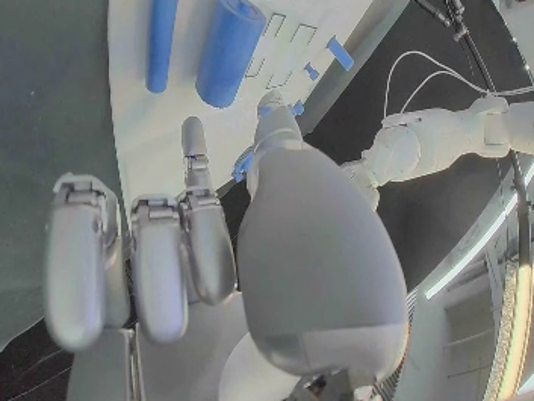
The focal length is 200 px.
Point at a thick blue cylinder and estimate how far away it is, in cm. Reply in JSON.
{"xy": [229, 49], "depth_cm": 11.2}
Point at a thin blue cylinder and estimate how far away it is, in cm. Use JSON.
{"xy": [162, 38], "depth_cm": 9.0}
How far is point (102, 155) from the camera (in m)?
0.138
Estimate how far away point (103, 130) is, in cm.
12.4
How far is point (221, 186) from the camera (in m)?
0.448
